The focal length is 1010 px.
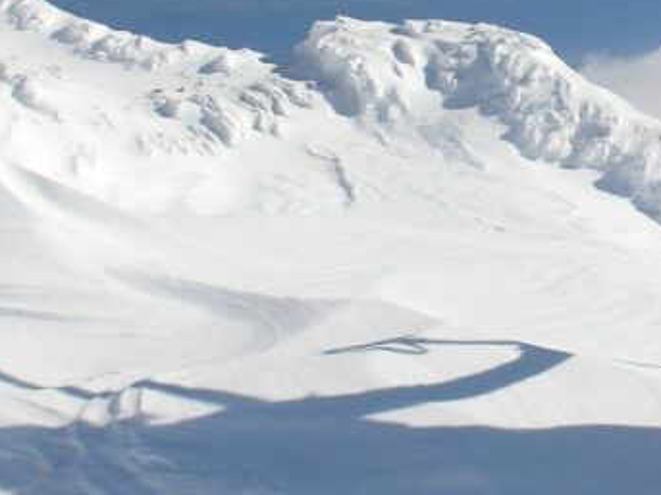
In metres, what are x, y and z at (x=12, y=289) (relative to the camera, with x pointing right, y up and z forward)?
(-1.66, -0.22, 5.89)

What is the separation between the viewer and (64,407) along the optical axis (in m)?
4.52

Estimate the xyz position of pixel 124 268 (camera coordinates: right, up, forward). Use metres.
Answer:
(-1.19, -0.12, 6.40)

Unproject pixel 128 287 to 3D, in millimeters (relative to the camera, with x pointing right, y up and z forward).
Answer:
(-1128, -227, 6184)

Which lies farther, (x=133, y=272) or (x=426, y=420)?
(x=133, y=272)

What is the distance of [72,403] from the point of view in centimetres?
456

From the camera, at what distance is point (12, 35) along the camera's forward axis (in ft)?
75.3

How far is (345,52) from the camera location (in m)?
20.6

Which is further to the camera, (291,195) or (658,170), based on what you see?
(658,170)

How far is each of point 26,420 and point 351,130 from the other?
47.6ft

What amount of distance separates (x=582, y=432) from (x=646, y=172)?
55.0 feet

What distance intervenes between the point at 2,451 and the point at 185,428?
639 millimetres

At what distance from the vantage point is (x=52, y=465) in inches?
156

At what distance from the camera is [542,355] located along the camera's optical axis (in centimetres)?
453

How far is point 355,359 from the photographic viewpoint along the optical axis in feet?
15.1

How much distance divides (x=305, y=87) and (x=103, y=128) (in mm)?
4967

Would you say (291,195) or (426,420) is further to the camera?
(291,195)

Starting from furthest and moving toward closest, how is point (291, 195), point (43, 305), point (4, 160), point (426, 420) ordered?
point (291, 195) → point (4, 160) → point (43, 305) → point (426, 420)

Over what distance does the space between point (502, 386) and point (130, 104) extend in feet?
49.0

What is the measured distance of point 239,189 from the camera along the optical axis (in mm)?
15604

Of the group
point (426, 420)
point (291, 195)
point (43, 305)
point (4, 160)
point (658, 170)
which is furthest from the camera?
point (658, 170)

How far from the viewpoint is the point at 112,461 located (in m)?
3.97

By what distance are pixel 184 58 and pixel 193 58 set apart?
0.21 metres
